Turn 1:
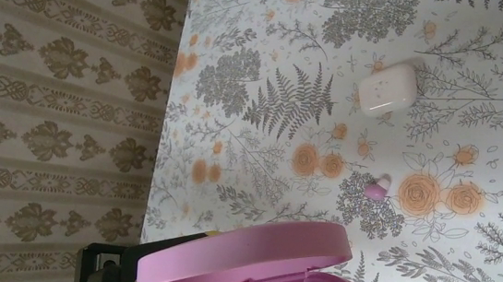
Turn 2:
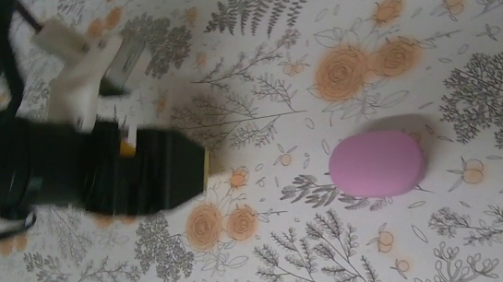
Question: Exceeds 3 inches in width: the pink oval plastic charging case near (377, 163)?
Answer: no

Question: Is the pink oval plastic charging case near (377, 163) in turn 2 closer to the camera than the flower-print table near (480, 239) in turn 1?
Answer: yes

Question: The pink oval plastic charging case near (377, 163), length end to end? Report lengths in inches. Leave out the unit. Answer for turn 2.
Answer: 2.4

